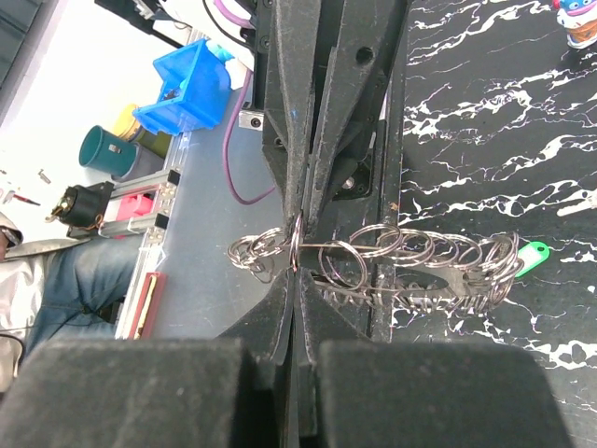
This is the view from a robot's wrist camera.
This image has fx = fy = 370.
The surface at 147,153 further away than the surface at 528,180? yes
From where this photo was taken, how far away is the surface at 578,25 in cm? Round it. Digits only. 39
Find the real distance, not the image one, between the surface at 147,153 and the surface at 24,306. Report lengths in cm. Round it. Digits only. 148
between the surface at 24,306 and the surface at 470,127 which is further from camera surface at 24,306
